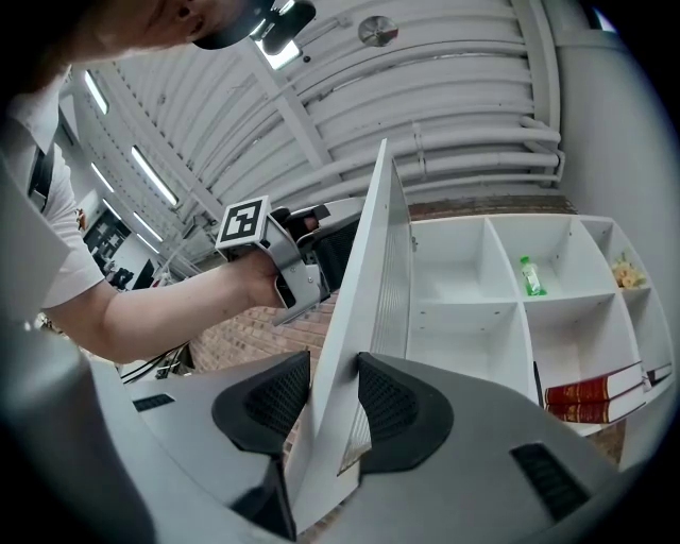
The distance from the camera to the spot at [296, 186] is 121.5 cm.
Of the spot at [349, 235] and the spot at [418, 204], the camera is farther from the spot at [418, 204].
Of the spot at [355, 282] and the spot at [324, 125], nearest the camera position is the spot at [355, 282].
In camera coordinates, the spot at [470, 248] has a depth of 51.4 cm.
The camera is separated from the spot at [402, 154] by 84.0 cm.
